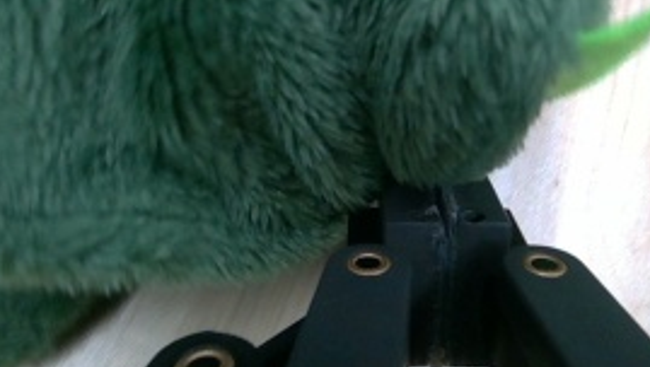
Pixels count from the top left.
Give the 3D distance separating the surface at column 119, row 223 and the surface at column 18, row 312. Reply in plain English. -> Straight-line distance, the surface at column 119, row 223 to the surface at column 18, row 312: 2.2 cm.
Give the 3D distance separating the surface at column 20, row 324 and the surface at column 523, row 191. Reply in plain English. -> Straight-line distance, the surface at column 20, row 324 to the surface at column 523, row 191: 10.6 cm.
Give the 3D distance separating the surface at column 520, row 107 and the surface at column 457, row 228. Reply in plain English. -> Straight-line distance, the surface at column 520, row 107 to the surface at column 457, row 228: 2.0 cm.
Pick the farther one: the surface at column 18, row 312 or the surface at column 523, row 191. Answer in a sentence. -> Seen from the camera, of the surface at column 18, row 312 and the surface at column 523, row 191 the further one is the surface at column 523, row 191.
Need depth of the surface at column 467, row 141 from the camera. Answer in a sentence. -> The surface at column 467, row 141 sits 7.8 cm from the camera.
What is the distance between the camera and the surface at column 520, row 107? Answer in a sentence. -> The surface at column 520, row 107 has a depth from the camera of 7.5 cm.
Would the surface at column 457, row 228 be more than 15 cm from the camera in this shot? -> Nope.
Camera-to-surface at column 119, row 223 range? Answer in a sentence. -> From the look of it, the surface at column 119, row 223 is 8.8 cm from the camera.
